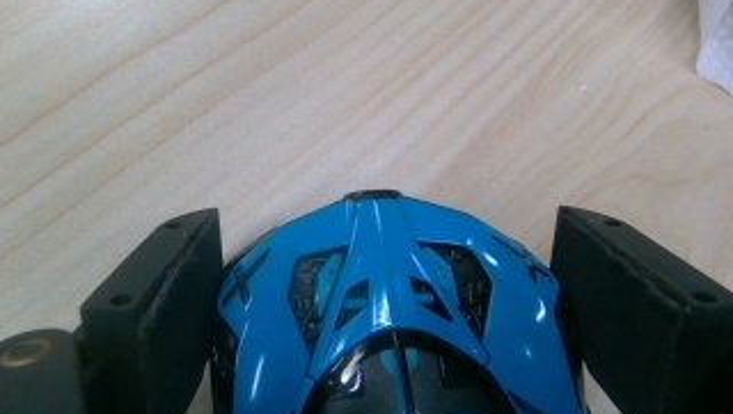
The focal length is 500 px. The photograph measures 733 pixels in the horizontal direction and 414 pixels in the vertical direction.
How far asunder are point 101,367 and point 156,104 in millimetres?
80

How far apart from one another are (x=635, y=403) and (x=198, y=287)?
6.8cm

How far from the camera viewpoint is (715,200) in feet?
0.450

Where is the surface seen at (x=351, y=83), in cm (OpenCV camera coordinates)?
(-0.4, -3.3, 13.4)

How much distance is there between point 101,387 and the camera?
0.061 m

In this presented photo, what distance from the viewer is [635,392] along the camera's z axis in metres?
0.073

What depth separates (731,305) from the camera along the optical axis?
64 millimetres

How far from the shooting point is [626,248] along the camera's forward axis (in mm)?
78

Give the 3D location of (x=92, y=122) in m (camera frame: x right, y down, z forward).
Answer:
(-0.068, -0.021, 0.119)

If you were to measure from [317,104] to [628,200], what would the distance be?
8.5cm

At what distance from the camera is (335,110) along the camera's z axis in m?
0.130

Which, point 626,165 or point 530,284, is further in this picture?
point 626,165

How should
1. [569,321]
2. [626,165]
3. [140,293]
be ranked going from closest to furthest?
1. [140,293]
2. [569,321]
3. [626,165]

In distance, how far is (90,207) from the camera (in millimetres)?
112

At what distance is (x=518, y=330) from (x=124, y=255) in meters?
0.084

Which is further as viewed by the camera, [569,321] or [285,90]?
[285,90]

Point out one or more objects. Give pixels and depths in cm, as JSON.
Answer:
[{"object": "blue toy car", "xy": [392, 335], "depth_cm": 7.6}]

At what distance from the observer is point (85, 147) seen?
11.7 cm
